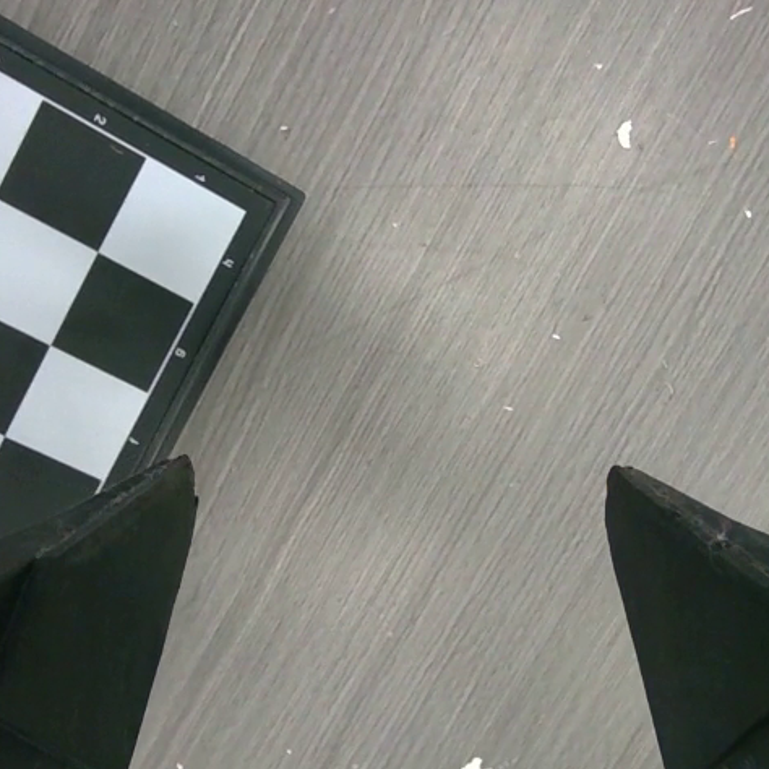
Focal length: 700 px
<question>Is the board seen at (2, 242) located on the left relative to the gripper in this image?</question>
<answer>yes</answer>
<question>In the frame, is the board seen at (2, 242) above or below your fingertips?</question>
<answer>Above.</answer>
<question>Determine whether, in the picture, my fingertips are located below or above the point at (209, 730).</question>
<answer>Above.</answer>
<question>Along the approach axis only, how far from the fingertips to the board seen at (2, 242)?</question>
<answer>Roughly 10 centimetres.</answer>
